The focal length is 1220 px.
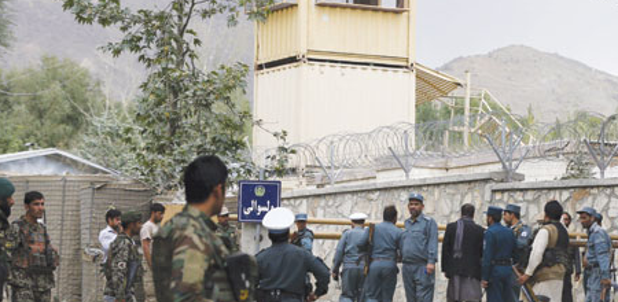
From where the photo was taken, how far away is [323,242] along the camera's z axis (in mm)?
22790

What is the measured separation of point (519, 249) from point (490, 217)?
491 millimetres

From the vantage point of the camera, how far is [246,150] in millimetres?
16841

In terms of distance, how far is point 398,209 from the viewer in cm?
2043

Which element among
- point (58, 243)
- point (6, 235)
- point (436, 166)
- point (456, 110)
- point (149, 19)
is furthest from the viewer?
point (456, 110)

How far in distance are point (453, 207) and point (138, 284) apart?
314 inches

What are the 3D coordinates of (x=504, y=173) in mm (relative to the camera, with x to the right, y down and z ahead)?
(2935, 339, 18258)

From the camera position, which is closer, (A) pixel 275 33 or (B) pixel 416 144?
(B) pixel 416 144

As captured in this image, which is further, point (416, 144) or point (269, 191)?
point (416, 144)

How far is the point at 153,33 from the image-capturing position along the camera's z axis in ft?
50.3

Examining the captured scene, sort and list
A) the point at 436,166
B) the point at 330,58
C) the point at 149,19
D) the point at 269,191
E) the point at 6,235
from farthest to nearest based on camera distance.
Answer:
1. the point at 330,58
2. the point at 436,166
3. the point at 149,19
4. the point at 269,191
5. the point at 6,235

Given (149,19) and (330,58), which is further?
(330,58)

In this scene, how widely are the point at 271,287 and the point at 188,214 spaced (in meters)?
3.70

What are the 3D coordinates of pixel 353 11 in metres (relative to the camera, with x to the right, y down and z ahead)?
(1.25, -3.90, 34.20)

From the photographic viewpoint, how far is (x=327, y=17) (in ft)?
110

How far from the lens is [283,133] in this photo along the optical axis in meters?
16.1

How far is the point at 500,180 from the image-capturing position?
18.3 m

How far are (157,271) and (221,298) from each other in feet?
1.00

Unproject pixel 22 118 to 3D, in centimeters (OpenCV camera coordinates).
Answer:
(-1225, -138, 5263)

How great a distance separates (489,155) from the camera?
21460mm

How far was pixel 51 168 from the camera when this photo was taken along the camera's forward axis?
26958mm

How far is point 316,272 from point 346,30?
1001 inches

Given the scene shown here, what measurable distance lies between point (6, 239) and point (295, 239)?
6.29 m
